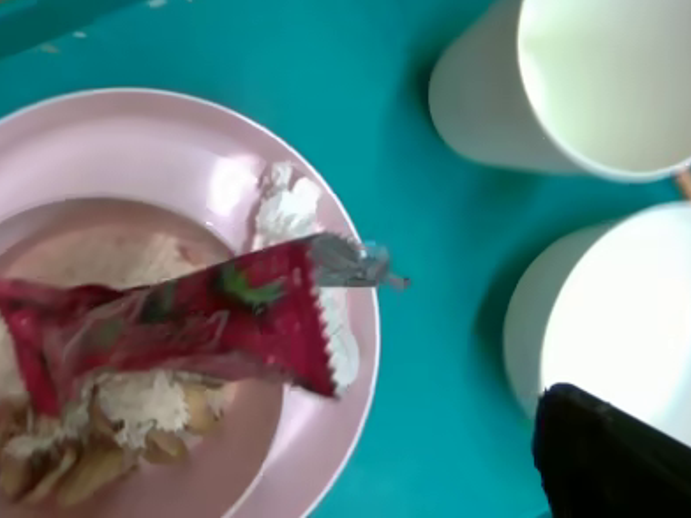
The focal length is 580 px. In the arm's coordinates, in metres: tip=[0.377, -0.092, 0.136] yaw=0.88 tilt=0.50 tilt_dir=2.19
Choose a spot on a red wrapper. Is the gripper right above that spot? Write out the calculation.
Red wrapper: pixel (224, 323)
Going straight down, the gripper lands at: (243, 367)
Offset right in the image: about -0.004 m
Offset up in the image: about 0.008 m
Image right, in the arm's axes = (cos(yaw), sin(yaw)) = (cos(0.88), sin(0.88)) = (0.637, 0.771)
Image up, in the arm's axes = (-sin(yaw), cos(yaw)) = (-0.771, 0.637)
Move = offset right * image right + offset up * image up = -0.004 * (0.637, 0.771) + 0.008 * (-0.771, 0.637) = (-0.009, 0.002) m
Goal = tip + move = (0.377, -0.092) + (-0.009, 0.002) = (0.368, -0.090) m
Length of the move = sqrt((-0.009)^2 + 0.002^2) = 0.009 m
Lined up (within 0.02 m)? 0.009 < 0.02, so yes
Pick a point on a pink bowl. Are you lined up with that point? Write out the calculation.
Pink bowl: pixel (134, 145)
Going straight down, the gripper lands at: (243, 367)
Offset right in the image: about -0.032 m
Offset up in the image: about 0.058 m
Image right, in the arm's axes = (cos(yaw), sin(yaw)) = (cos(0.88), sin(0.88)) = (0.637, 0.771)
Image up, in the arm's axes = (-sin(yaw), cos(yaw)) = (-0.771, 0.637)
Move = offset right * image right + offset up * image up = -0.032 * (0.637, 0.771) + 0.058 * (-0.771, 0.637) = (-0.065, 0.012) m
Goal = tip + move = (0.377, -0.092) + (-0.065, 0.012) = (0.312, -0.080) m
Length of the move = sqrt((-0.065)^2 + 0.012^2) = 0.066 m
Lined up (within 0.02 m)? 0.066 >= 0.02, so no
